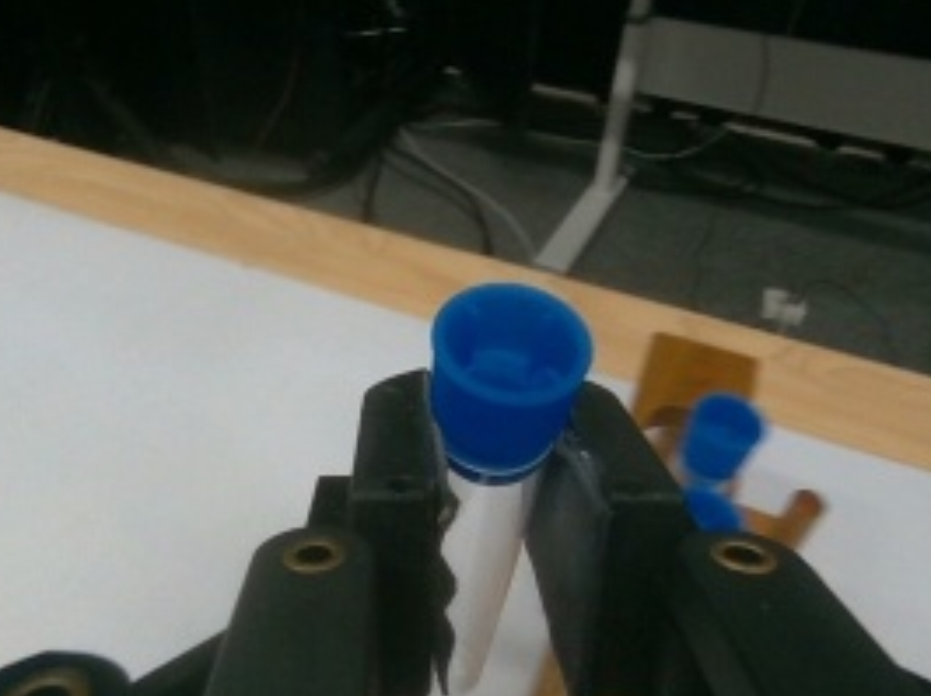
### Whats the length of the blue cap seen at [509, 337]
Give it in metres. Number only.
0.019

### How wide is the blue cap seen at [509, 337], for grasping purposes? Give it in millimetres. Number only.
13

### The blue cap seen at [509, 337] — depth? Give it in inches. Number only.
2.9

